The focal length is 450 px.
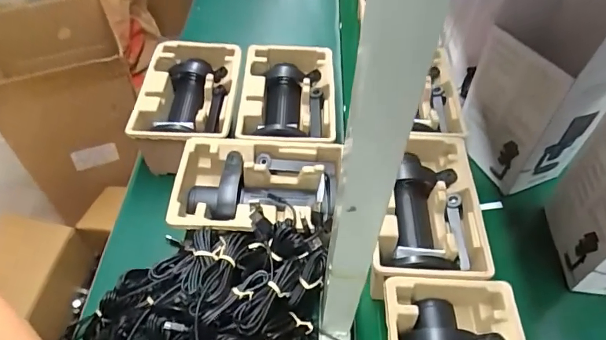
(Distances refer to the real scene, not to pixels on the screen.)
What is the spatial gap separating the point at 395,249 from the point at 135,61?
160.4cm

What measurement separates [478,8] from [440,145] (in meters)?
0.22

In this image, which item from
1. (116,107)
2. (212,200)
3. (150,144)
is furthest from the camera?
(116,107)

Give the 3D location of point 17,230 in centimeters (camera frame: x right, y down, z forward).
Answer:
(-78.5, 16.6, 124.6)

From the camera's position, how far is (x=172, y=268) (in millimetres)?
544

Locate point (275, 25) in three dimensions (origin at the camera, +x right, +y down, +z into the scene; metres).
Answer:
(-0.080, -0.424, 1.318)

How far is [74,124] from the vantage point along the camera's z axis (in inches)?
51.49

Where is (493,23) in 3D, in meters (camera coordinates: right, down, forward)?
(0.276, -0.212, 0.646)

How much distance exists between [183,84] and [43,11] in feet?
2.81

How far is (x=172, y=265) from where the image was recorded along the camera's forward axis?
21.71 inches

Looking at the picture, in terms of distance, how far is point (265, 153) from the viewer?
63.5 centimetres

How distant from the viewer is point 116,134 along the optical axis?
4.313 feet

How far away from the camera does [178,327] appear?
1.590 ft

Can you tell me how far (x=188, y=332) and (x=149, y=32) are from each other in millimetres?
1654

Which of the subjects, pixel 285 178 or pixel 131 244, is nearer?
pixel 285 178

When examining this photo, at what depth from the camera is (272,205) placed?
0.58 m

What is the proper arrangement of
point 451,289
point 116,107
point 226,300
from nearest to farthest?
point 226,300, point 451,289, point 116,107

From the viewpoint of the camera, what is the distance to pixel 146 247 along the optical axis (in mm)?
747

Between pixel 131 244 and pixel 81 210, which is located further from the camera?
pixel 81 210

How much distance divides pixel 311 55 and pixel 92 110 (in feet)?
2.63

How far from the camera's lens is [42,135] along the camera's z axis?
132.2cm

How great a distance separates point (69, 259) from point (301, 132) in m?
0.95
